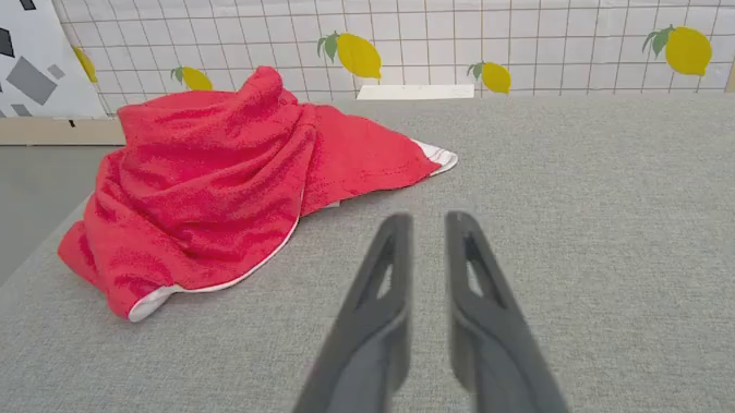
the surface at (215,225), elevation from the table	1.0 inches
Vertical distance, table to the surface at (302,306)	0.0 inches
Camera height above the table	9.2 inches
